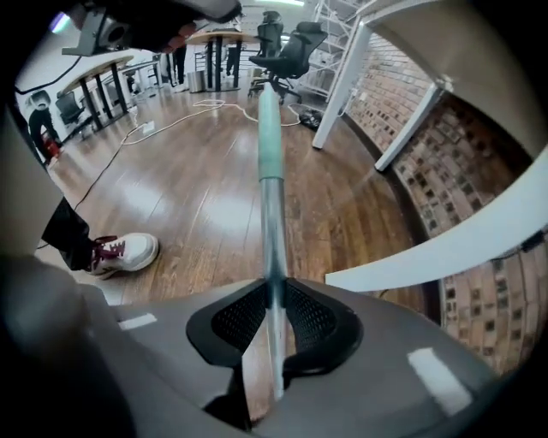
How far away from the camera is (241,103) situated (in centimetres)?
94.8

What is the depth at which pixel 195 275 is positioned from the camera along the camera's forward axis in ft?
0.927

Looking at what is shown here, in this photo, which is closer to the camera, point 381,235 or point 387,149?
point 381,235

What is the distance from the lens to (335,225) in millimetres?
442

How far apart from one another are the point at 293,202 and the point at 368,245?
338mm

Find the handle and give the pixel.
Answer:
(270,155)

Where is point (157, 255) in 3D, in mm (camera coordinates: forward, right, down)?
(277, -330, 112)

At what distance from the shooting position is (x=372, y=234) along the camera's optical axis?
455 mm

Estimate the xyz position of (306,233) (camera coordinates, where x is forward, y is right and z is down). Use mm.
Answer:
(403, 98, 59)

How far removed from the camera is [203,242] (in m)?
0.328

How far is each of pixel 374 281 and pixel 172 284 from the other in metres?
0.451

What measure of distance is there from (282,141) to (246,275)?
0.682 meters

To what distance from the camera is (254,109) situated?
89.4 centimetres

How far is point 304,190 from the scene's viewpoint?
1.636 feet

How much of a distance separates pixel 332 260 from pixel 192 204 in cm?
48.4

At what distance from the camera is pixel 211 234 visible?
344mm

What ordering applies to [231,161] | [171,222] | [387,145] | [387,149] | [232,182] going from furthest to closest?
[387,145] → [387,149] → [231,161] → [232,182] → [171,222]

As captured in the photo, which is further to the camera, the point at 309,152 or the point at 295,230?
the point at 309,152
